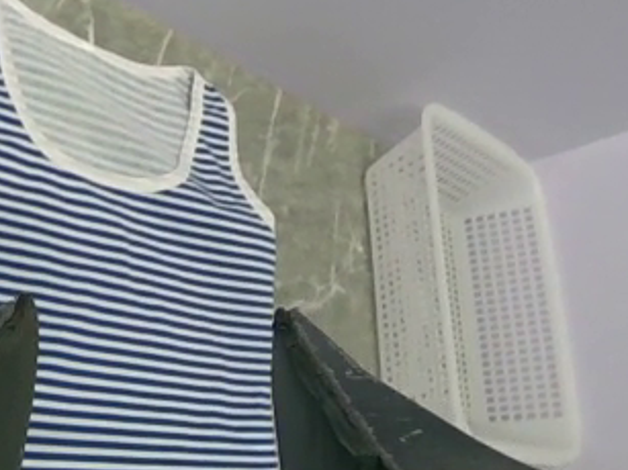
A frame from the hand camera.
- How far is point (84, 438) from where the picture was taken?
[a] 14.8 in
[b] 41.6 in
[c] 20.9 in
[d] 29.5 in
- c
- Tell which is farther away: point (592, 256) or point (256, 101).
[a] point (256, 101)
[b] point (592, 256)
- b
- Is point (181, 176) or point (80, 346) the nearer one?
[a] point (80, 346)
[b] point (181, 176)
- a
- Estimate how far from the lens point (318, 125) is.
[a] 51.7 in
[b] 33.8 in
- b
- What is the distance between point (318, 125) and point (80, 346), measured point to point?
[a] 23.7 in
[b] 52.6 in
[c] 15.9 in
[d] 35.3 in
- c
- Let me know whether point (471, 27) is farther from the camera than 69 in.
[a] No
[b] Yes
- a
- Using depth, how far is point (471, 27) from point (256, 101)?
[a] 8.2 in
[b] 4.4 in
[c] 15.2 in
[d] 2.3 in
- a
